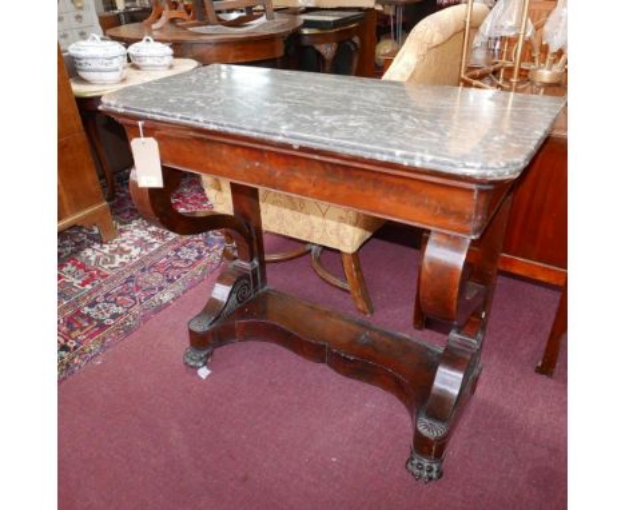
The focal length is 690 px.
The ceramic lid with finial @ (96, 48) is more remote from the camera than the string tag @ (147, 160) by eighty-three centimetres.
The gray marble top @ (354, 116) is at a depth of one hundred forty-six centimetres.
The white tureen @ (99, 59) lies at roughly two hundred forty-seven centimetres from the camera.
Comparing the point at (445, 402) with the point at (154, 341), the object at greater depth is the point at (154, 341).
The camera is separated from the point at (371, 429) by one hundred eighty-five centimetres.
From the viewpoint of this photo, the point at (528, 198) is one hundred ninety-eight centimetres away.
